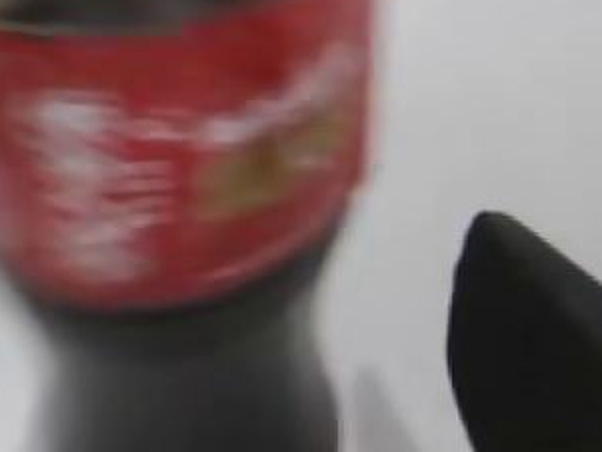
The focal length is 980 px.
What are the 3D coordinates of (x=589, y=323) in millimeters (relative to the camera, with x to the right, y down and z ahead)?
(26, 8, 96)

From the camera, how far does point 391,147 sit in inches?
9.62

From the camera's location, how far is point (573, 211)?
231mm

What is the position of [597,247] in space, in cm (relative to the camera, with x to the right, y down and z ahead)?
(6.3, 0.4, 22.5)

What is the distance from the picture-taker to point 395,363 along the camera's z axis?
0.673 ft

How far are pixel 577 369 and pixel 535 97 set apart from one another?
6.76 inches

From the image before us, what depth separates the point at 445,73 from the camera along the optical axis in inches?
10.27

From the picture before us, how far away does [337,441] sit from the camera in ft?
0.639

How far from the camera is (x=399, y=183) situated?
236 millimetres

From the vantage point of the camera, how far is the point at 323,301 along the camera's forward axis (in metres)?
0.214

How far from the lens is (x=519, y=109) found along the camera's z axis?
9.95 inches

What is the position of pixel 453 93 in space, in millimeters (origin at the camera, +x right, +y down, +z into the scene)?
(39, -34, 257)

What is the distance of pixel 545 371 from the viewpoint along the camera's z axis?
100 millimetres
